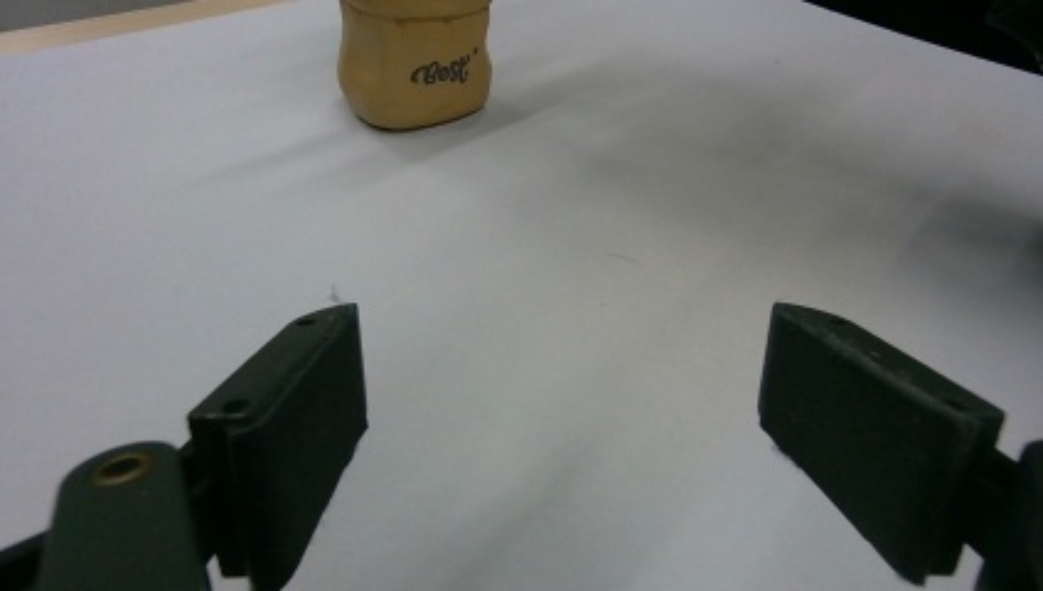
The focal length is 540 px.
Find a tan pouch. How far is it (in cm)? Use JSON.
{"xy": [414, 67], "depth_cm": 26.6}
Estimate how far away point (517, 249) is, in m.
0.24
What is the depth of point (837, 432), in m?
0.08
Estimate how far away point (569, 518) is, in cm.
15.8
